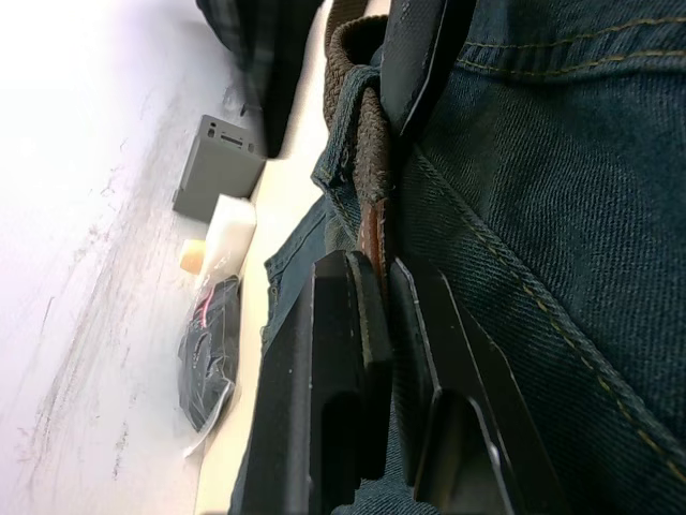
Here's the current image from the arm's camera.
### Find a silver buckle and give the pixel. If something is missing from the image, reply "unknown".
unknown

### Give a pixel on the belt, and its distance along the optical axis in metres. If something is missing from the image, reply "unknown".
column 372, row 161, 0.10 m

